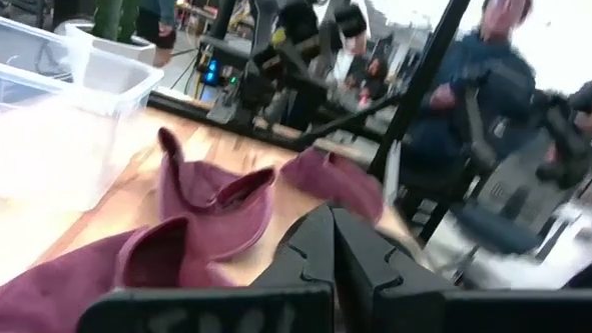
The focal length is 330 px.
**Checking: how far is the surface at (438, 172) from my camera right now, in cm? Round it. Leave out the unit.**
92

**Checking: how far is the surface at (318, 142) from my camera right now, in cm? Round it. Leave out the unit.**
81

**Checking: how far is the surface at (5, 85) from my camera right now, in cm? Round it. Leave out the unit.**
29

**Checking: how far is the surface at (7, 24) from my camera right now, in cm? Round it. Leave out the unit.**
41

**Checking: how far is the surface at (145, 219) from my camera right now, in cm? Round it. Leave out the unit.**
39

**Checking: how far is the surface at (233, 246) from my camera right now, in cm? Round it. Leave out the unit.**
38

